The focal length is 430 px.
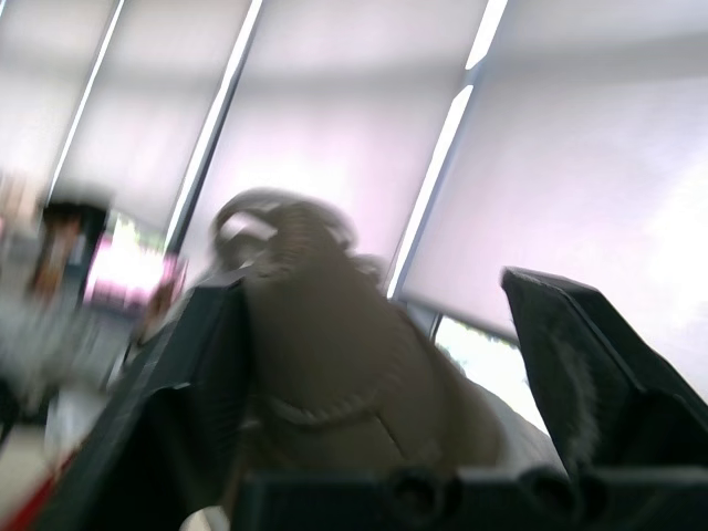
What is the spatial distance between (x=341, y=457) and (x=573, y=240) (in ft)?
3.366

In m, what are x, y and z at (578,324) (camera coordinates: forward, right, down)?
(0.073, 0.038, 0.010)

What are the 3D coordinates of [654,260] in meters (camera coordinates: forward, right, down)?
(0.876, 0.617, -0.005)

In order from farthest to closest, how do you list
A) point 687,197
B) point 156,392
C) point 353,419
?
point 687,197, point 353,419, point 156,392

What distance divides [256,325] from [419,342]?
0.037 metres

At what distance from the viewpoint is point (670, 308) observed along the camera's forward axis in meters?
0.848

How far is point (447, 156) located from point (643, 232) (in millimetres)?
502

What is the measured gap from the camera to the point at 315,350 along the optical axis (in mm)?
86

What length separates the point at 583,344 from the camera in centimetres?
7.1

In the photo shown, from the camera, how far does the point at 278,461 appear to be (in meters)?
0.087

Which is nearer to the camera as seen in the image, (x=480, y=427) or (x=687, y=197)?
(x=480, y=427)

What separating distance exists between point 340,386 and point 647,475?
2.02 inches

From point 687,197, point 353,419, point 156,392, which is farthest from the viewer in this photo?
point 687,197

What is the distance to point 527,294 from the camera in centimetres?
9.1

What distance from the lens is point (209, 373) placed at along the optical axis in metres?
0.067

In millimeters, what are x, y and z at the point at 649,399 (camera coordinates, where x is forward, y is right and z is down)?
(63, 44, 20)

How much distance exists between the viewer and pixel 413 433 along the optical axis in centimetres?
9.2

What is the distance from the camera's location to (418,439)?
0.093 metres

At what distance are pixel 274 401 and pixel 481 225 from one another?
1087 millimetres

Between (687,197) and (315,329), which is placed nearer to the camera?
(315,329)

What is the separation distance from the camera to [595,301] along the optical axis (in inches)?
3.02

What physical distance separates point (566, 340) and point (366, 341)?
38mm

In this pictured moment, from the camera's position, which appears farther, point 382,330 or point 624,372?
point 382,330
